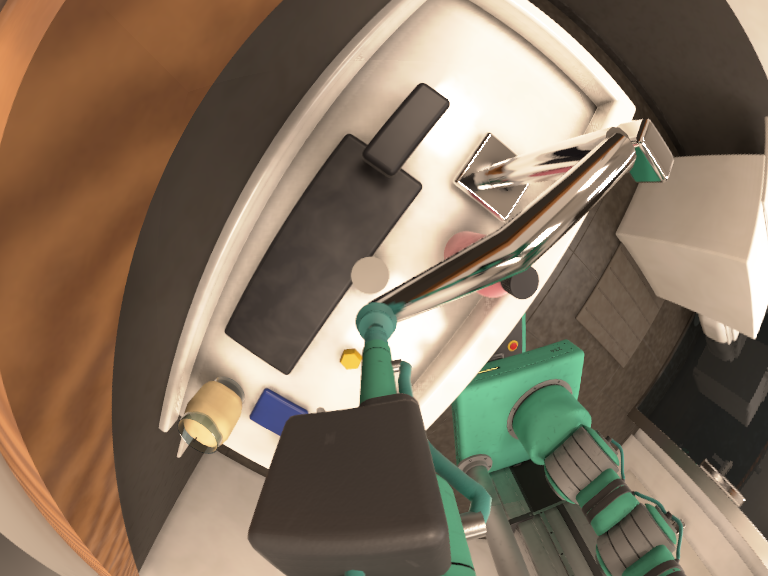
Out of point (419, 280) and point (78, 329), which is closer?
point (78, 329)

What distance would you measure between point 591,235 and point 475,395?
1.29m

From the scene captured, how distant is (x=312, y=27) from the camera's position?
19.2 centimetres

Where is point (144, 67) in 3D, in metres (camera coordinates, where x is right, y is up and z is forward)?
(-0.047, 0.043, 0.031)

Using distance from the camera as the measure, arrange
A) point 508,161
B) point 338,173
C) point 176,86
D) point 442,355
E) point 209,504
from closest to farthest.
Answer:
point 176,86, point 508,161, point 338,173, point 442,355, point 209,504

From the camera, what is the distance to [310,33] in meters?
0.20

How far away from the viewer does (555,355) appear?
52.8 centimetres

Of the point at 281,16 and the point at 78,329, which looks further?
the point at 281,16

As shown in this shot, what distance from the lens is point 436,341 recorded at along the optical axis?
44.6cm

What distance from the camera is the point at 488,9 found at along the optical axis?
295 mm

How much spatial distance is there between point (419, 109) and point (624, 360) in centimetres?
210.6

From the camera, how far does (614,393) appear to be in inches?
61.48

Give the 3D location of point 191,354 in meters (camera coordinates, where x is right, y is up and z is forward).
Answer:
(-0.318, -0.110, 0.397)

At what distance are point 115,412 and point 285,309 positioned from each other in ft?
0.95

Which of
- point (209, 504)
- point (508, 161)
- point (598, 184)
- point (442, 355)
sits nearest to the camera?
point (598, 184)

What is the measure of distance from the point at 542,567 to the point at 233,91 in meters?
0.83

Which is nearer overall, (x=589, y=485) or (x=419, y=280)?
(x=419, y=280)

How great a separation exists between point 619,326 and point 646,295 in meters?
0.31

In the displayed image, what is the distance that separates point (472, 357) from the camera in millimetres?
389

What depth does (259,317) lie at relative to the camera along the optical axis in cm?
40.6

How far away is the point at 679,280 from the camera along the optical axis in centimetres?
98.1

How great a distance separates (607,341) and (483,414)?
148.2 centimetres

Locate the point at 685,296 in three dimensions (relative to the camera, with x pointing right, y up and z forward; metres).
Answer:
(1.738, -0.049, 1.019)
